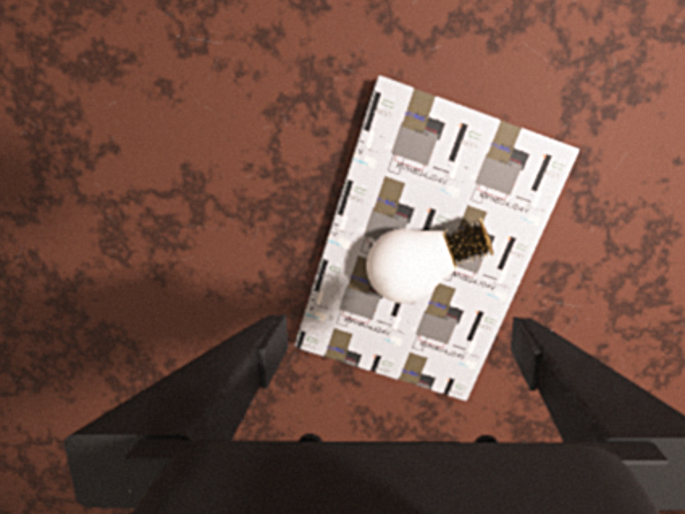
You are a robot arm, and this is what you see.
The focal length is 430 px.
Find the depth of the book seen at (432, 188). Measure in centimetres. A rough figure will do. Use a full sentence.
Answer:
The depth of the book seen at (432, 188) is 27 centimetres.
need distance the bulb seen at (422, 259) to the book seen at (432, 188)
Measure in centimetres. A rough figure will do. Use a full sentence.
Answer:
Measured in 3D, the distance from the bulb seen at (422, 259) to the book seen at (432, 188) is 6 centimetres.
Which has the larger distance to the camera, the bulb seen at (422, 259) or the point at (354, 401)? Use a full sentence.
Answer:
Out of the bulb seen at (422, 259) and the point at (354, 401), the one further from the camera is the point at (354, 401).
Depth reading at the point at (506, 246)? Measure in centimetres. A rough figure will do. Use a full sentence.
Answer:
The z-distance from the camera to the point at (506, 246) is 28 centimetres.
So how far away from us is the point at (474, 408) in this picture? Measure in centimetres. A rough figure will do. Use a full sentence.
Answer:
The range from the camera to the point at (474, 408) is 34 centimetres.
